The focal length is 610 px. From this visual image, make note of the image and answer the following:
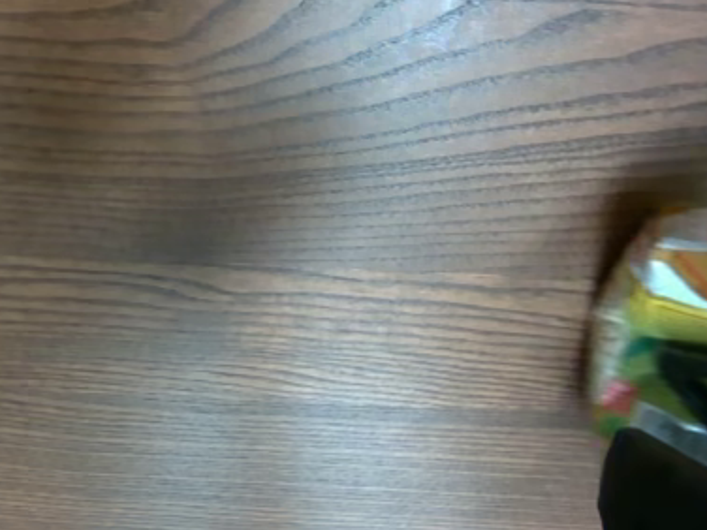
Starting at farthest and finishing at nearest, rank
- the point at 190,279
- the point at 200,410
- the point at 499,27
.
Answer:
1. the point at 200,410
2. the point at 190,279
3. the point at 499,27

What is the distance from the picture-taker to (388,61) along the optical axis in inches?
10.13

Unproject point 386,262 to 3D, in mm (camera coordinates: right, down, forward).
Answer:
(14, -1, 290)

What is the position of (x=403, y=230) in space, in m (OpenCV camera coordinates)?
(0.022, -0.016, 0.285)

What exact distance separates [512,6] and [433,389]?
182 millimetres

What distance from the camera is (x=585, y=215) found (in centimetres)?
29.4

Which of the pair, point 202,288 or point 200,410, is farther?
point 200,410

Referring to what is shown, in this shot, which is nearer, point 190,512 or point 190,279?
point 190,279

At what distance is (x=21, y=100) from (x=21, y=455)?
185 millimetres

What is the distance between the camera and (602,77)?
0.272 metres

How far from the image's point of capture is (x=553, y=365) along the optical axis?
32.1 centimetres

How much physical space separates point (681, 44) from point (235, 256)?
21.1cm

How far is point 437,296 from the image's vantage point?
11.79 inches

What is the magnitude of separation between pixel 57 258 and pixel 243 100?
11.4cm

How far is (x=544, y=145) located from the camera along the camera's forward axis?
27.9 cm

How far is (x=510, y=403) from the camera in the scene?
32.7cm

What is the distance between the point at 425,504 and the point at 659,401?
0.131m

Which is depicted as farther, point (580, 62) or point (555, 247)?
point (555, 247)

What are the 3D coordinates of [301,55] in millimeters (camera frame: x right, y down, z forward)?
(-22, -88, 252)

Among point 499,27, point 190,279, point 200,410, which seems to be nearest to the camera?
point 499,27

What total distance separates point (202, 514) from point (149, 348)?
0.343ft

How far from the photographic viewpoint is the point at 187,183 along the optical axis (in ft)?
0.867

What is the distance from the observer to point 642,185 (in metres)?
0.292
